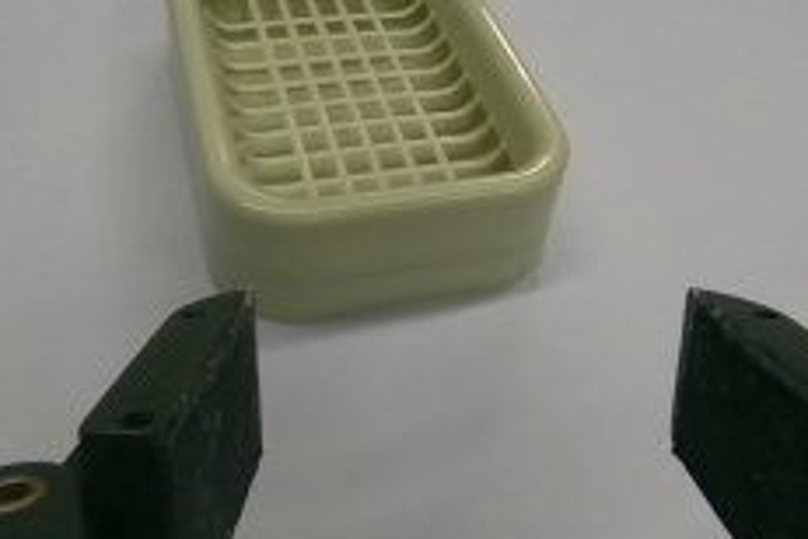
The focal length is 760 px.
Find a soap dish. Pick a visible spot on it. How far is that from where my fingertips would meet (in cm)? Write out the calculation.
Where the fingertips would meet: pixel (453, 351), depth ~ 11.4 cm
Soap dish: pixel (365, 106), depth ~ 20.5 cm
Forward = object depth - fingertip depth = 20.5 - 11.4 = 9.1 cm
Right of the fingertips ~ -1.6 cm
Down from the fingertips ~ -6.0 cm
Total distance = sqrt(forward**2 + right**2 + down**2) = sqrt(9.1**2 + (-1.6)**2 + (-6.0)**2) = 11.0 cm
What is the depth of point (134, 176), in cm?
20.3
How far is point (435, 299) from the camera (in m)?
0.186
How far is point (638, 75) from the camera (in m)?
0.253
